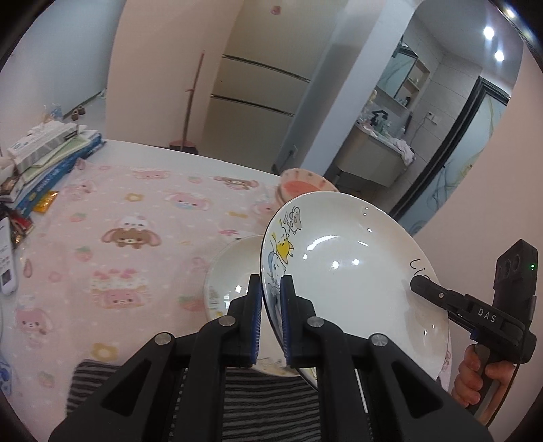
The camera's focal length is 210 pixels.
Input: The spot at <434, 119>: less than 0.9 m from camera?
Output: no
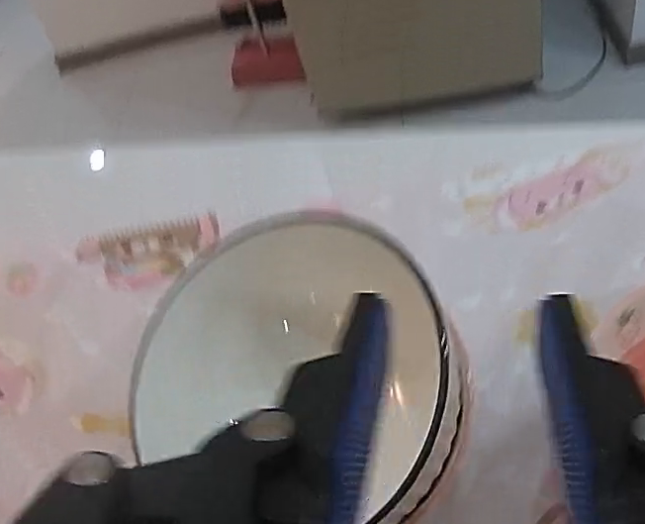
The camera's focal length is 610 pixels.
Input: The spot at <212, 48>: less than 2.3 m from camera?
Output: yes
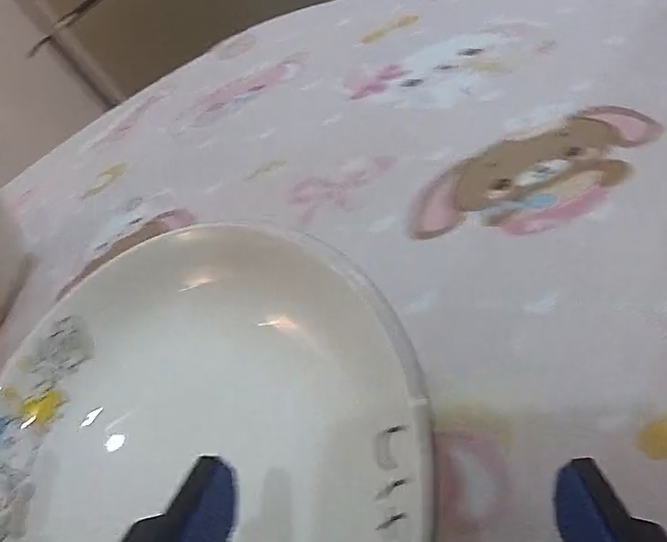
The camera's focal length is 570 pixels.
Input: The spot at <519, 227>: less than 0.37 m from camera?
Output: yes
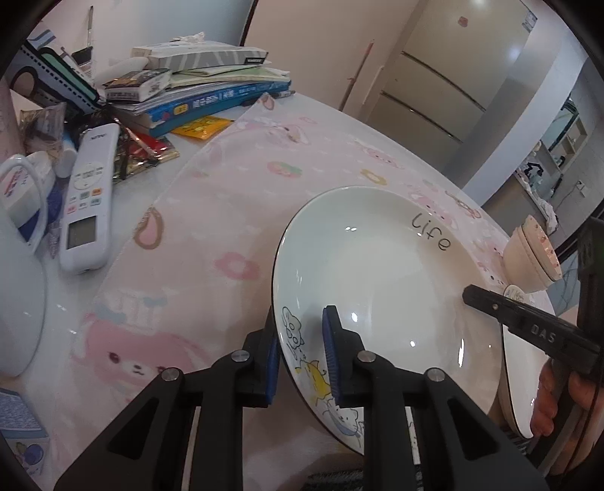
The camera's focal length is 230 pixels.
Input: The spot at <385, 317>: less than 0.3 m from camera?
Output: yes
